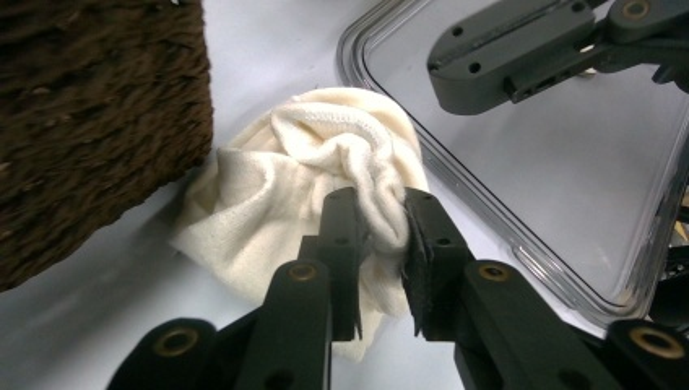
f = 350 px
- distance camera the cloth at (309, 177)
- Maybe 9.5 centimetres.
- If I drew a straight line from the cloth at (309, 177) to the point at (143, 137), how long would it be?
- Approximately 4.6 centimetres.
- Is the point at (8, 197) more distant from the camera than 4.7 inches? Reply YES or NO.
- NO
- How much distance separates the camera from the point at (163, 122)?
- The camera is 9.4 centimetres from the point at (163, 122).
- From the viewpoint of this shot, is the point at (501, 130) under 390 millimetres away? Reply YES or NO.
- YES
